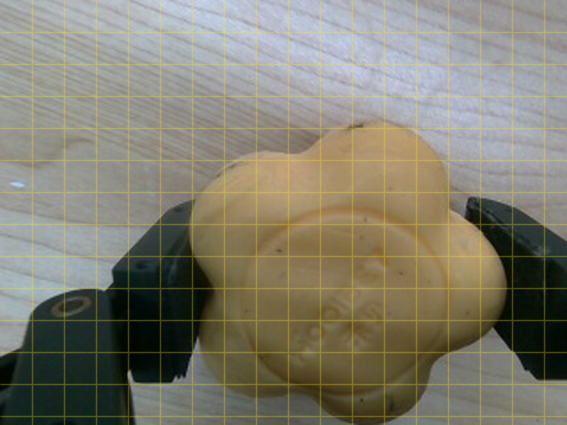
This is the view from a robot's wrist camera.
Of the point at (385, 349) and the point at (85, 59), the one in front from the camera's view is the point at (385, 349).
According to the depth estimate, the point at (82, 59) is 10.9 centimetres from the camera.
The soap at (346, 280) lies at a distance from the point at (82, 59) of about 9.6 centimetres.
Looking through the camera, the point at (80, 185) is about 11.6 centimetres away.
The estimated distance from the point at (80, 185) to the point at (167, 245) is 5.7 centimetres.
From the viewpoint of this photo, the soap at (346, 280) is 6.3 centimetres away.
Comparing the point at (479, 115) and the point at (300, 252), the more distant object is the point at (479, 115).
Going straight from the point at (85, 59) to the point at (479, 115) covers 10.9 centimetres.
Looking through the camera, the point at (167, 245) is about 7.4 centimetres away.
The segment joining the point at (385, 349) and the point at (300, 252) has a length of 2.3 centimetres.
